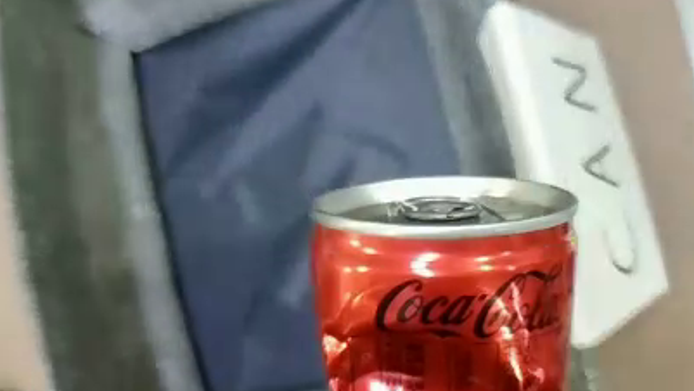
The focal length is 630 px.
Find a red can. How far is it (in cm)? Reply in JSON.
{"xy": [445, 274], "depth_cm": 9.9}
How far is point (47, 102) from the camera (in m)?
0.28
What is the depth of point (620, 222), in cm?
25.3
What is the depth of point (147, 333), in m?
0.31
